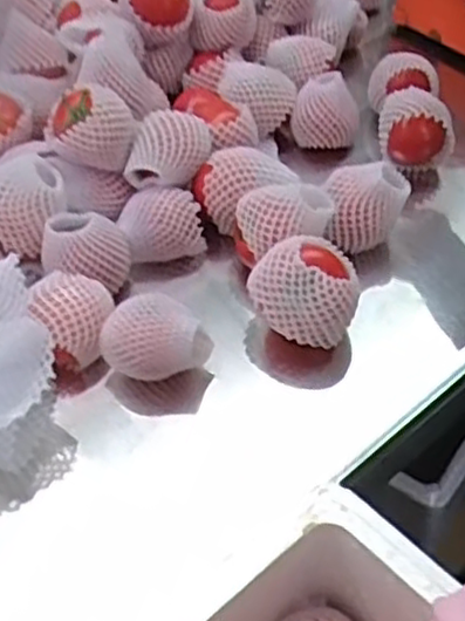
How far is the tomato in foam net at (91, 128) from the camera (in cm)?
82.0
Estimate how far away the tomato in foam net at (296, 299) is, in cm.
72.9
